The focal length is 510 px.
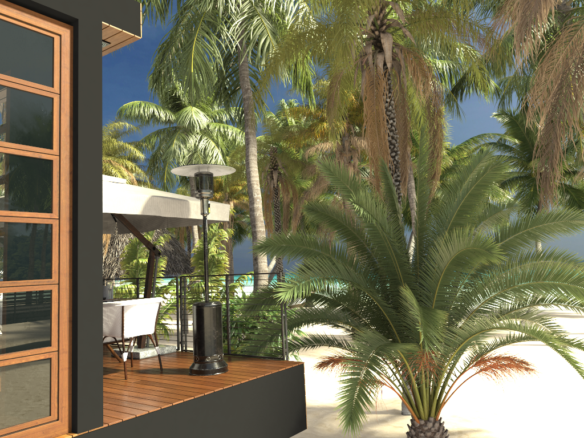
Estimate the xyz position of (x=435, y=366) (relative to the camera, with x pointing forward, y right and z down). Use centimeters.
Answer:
(678, 192, 211)

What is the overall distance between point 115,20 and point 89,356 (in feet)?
8.41

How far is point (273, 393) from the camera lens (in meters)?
5.11

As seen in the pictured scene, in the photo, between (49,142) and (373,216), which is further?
(373,216)

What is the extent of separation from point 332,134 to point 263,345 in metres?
7.51

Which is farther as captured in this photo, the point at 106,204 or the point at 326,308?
the point at 326,308

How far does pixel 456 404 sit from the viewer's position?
9.72 m

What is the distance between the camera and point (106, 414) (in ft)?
12.6

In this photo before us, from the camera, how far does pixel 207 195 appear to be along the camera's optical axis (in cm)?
540

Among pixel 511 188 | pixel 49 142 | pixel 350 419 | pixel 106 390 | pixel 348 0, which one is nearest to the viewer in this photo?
pixel 49 142

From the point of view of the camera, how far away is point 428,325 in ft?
16.7

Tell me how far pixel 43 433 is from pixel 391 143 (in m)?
7.89

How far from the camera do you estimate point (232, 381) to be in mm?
4755

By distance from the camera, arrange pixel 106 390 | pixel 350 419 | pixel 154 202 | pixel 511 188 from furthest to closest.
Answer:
pixel 511 188
pixel 154 202
pixel 350 419
pixel 106 390

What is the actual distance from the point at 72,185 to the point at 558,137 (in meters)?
6.39

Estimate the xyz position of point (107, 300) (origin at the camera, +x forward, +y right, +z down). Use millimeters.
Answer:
(5768, -2105, 1037)

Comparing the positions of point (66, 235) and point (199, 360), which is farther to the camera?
point (199, 360)

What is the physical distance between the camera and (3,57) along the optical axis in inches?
132

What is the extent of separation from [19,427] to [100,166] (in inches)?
71.0

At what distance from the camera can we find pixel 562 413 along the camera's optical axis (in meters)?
9.05

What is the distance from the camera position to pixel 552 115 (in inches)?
294

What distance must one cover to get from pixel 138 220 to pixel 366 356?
156 inches

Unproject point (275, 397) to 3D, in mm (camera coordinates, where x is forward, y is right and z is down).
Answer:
(5132, -165, 1907)
